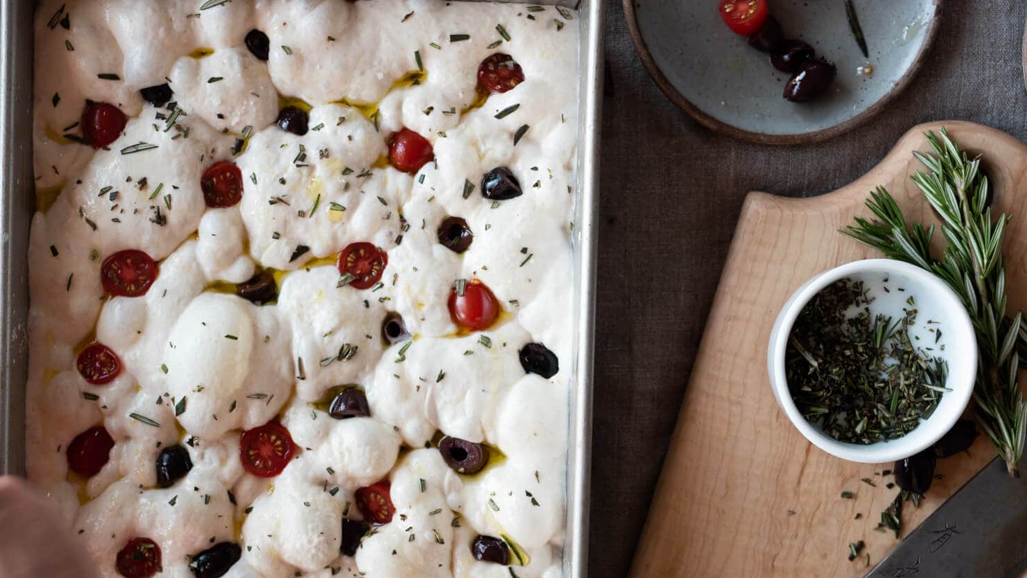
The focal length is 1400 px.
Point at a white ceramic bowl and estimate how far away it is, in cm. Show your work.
Location: (888, 305)
Opposite edges: (781, 404), (966, 313)
Span in pixels = sqrt((966 - 781)^2 + (404 - 313)^2) = 206 px
Real span: about 8.6 cm
Depth = focal length * real span / span in pixels = 1400 * 8.6 / 206 = 58.4 cm
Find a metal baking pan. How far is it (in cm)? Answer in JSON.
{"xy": [585, 219], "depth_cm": 56.2}
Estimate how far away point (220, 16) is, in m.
0.585
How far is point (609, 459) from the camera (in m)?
0.629
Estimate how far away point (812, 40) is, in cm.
62.5
